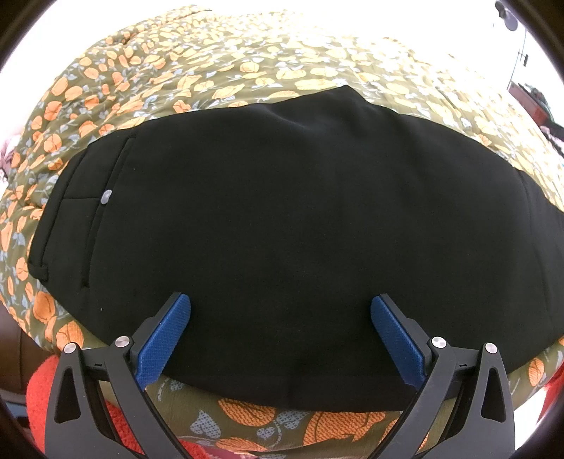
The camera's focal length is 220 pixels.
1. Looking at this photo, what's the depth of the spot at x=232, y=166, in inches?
5.4
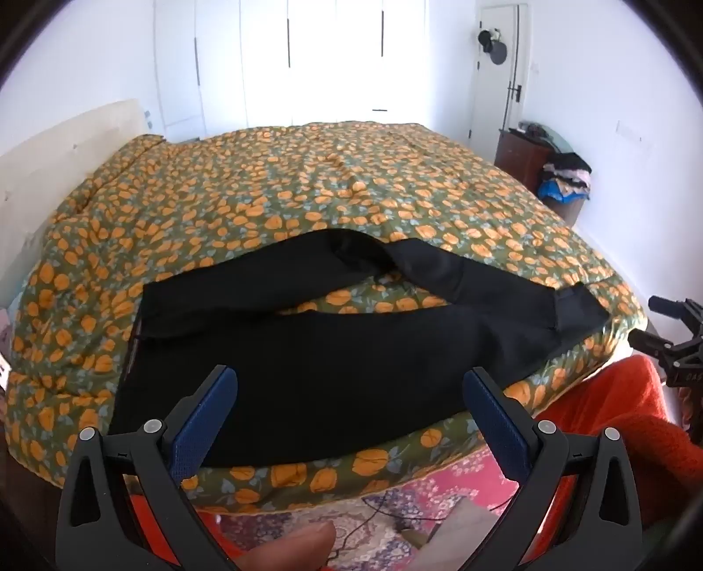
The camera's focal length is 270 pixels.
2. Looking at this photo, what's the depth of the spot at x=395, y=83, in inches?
79.8
